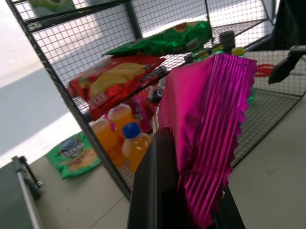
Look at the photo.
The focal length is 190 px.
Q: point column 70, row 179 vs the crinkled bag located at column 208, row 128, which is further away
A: Point column 70, row 179.
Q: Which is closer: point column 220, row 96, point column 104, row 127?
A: Point column 220, row 96.
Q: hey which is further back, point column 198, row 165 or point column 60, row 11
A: Point column 60, row 11.
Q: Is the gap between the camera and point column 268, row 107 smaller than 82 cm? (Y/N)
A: Y.
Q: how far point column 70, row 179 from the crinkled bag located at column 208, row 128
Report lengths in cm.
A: 51.6 cm.
